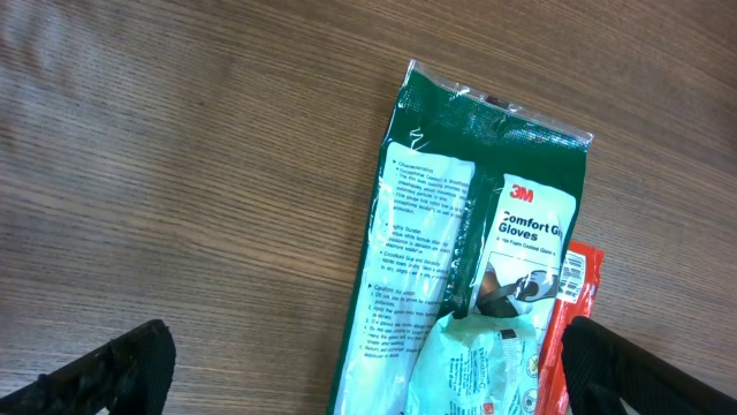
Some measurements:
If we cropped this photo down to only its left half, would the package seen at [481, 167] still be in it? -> No
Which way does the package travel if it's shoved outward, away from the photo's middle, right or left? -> Right
